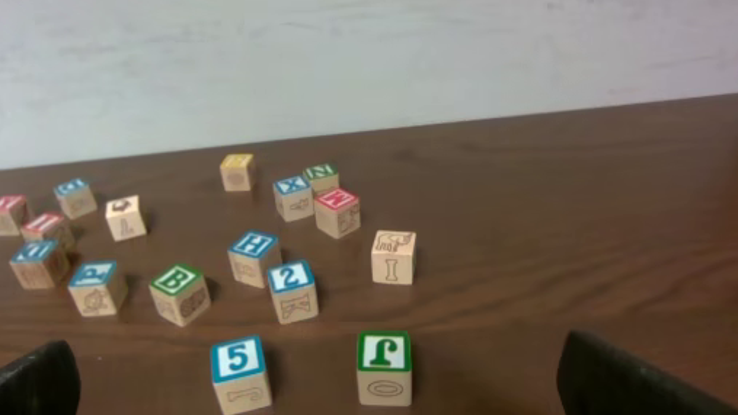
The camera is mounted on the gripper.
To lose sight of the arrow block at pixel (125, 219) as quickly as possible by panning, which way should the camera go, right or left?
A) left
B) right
B)
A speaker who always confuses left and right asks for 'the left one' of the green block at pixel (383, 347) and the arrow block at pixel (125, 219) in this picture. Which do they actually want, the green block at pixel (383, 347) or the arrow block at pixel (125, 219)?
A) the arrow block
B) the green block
B)
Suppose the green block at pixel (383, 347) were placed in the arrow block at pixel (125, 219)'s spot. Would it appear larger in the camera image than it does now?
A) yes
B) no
B)
